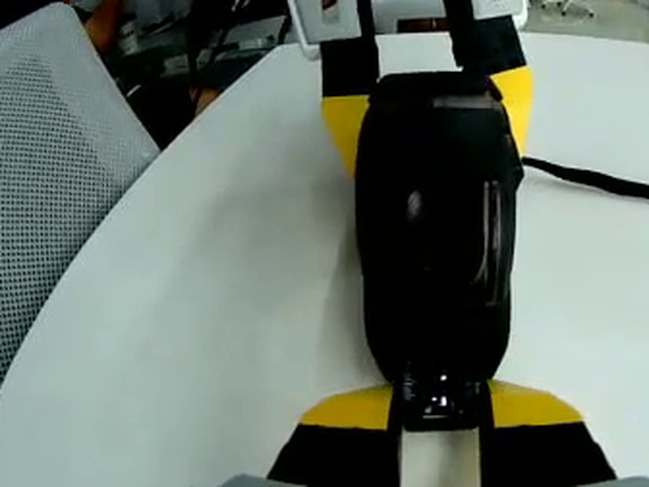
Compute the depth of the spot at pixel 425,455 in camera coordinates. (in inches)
Roughly 4.5 in.
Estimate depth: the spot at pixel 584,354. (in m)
Roughly 0.123 m.
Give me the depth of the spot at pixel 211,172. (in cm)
Roughly 26.9 cm.
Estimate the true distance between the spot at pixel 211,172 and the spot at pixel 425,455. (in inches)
Roughly 8.6 in.
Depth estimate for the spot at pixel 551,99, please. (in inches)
Roughly 10.4 in.
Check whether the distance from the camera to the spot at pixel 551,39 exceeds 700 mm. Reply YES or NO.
NO.
